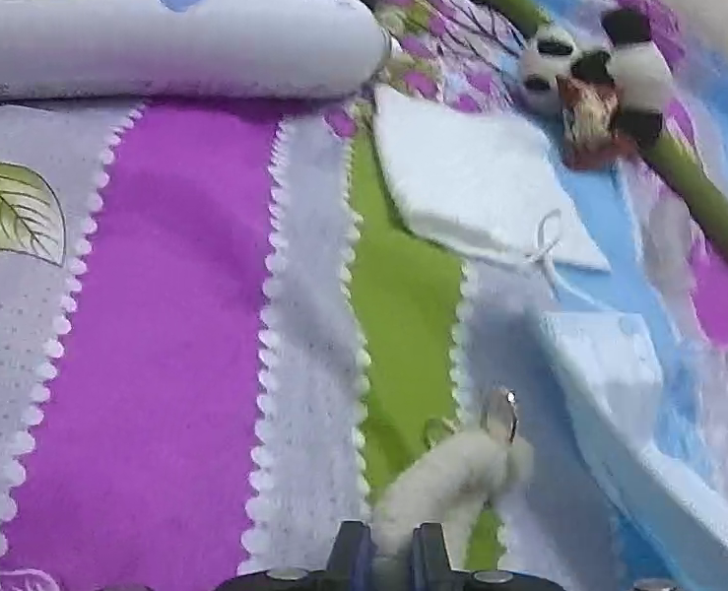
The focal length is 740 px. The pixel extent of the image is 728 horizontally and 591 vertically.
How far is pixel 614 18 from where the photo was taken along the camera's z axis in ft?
1.54

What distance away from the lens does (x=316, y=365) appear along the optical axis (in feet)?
0.81

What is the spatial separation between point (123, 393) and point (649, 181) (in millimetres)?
400

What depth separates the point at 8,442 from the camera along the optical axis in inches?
7.10

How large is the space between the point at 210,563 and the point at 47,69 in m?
0.20

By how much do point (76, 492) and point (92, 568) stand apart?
0.069ft

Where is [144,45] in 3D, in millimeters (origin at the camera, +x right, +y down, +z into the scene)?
(-92, -106, 290)

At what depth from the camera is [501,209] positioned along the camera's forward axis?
0.37 m

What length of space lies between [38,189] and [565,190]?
0.981 ft

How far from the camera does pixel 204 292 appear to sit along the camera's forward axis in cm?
24.9

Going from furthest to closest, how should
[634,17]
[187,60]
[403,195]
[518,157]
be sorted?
[634,17], [518,157], [403,195], [187,60]

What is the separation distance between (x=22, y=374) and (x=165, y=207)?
0.09m

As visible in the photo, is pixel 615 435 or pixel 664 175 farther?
pixel 664 175

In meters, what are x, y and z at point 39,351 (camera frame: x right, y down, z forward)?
(-0.096, 0.015, 0.204)

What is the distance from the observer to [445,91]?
0.43 meters

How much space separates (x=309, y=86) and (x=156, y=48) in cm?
9.1

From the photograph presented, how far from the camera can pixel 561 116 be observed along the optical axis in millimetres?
482

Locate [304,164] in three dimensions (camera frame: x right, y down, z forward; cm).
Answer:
(-2.8, -6.1, 34.3)

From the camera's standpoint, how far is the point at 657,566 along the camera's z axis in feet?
0.78

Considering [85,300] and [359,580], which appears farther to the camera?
[85,300]

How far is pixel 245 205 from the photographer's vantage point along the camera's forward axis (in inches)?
10.68

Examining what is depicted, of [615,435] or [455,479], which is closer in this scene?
[455,479]

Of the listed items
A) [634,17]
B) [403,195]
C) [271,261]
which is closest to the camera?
[271,261]
